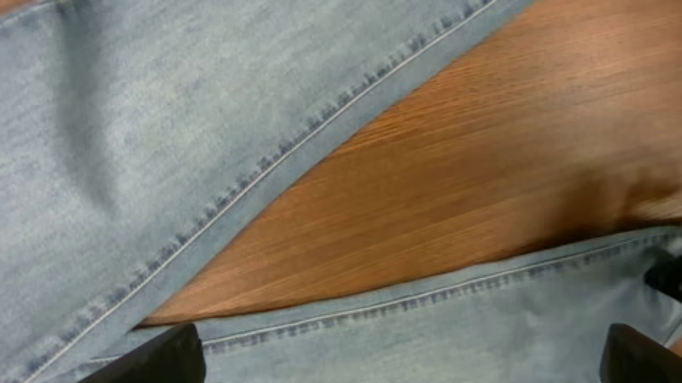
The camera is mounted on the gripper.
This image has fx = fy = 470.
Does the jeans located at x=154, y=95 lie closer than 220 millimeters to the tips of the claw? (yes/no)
No
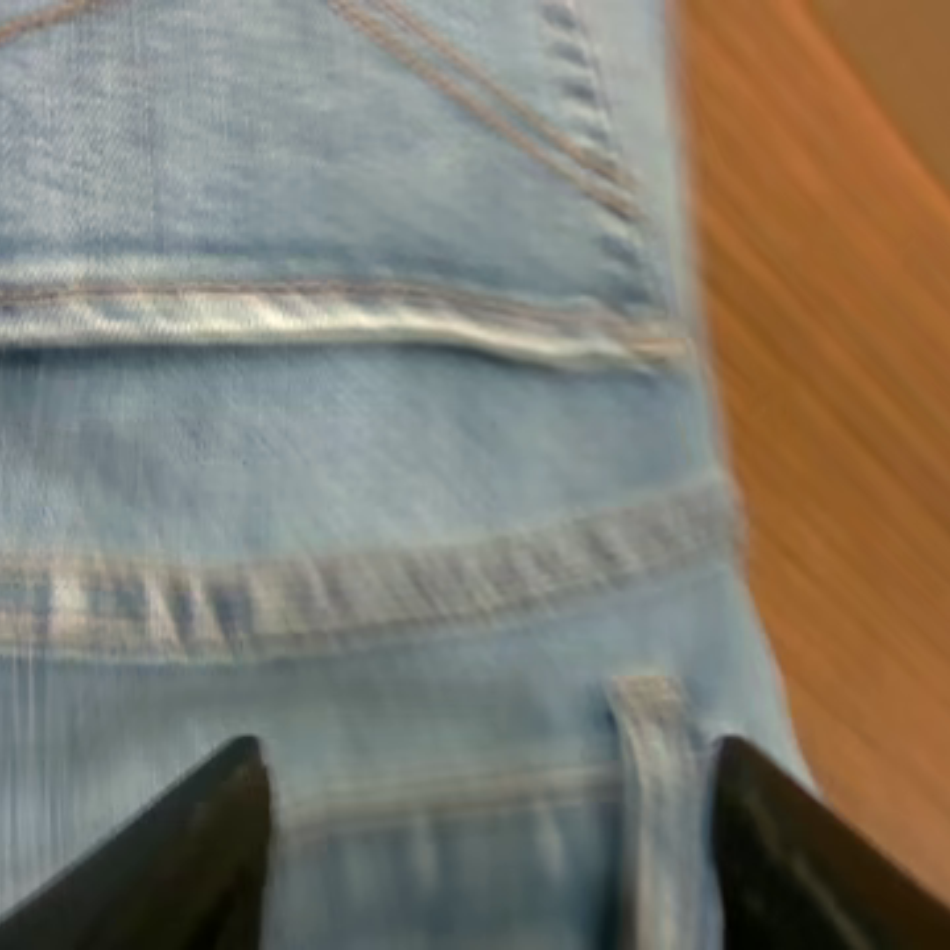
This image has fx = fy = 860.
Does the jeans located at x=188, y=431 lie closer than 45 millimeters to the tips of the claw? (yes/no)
No
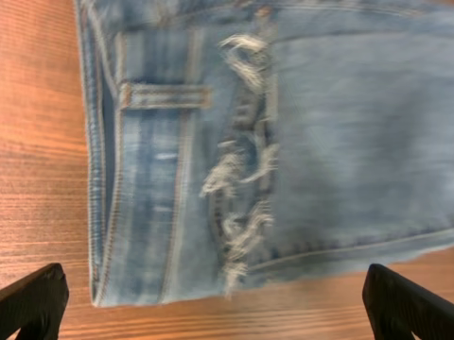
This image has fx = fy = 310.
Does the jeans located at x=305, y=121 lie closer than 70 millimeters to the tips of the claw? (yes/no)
No
